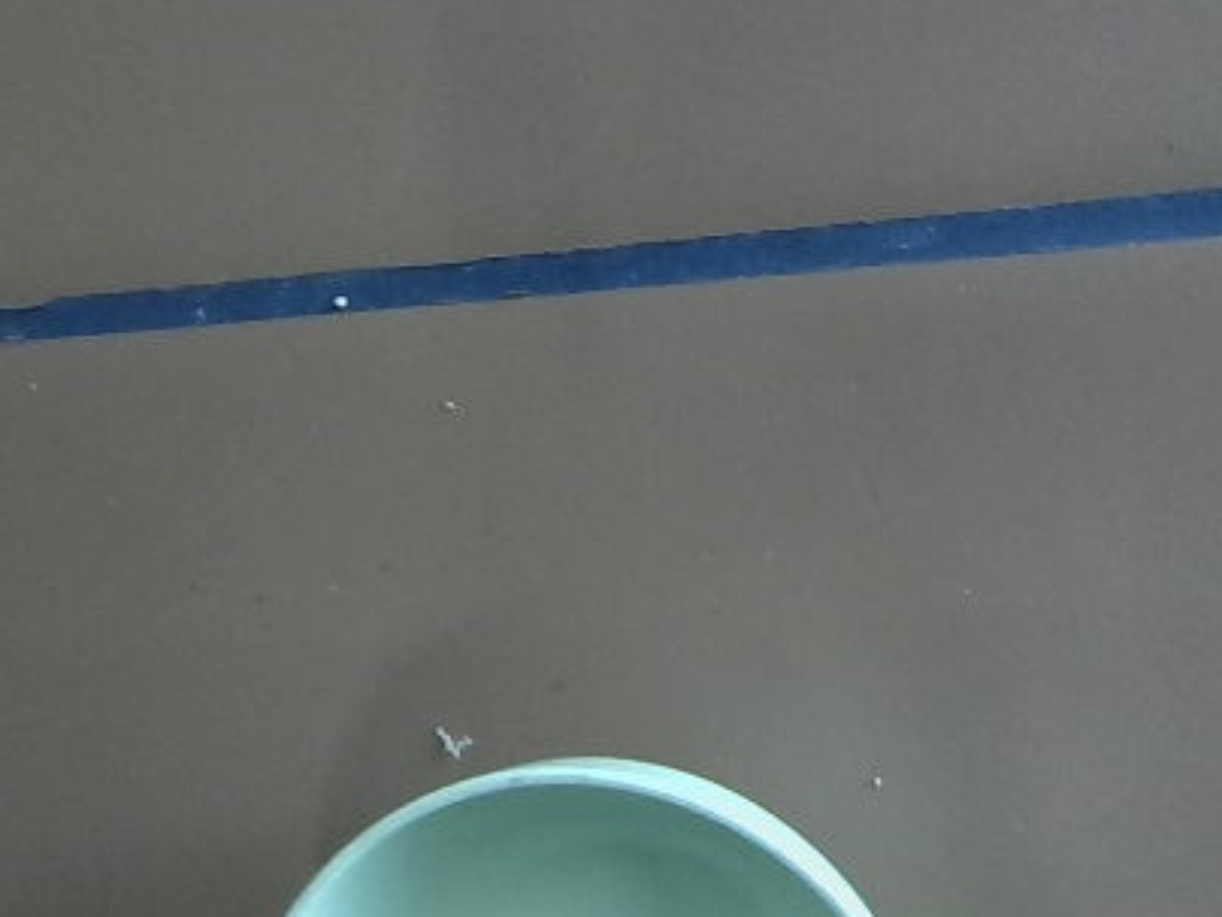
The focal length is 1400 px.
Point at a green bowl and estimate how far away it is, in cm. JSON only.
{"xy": [573, 891], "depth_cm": 30.0}
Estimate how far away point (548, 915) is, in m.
0.30
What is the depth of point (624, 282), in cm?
31.3
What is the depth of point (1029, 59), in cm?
29.9
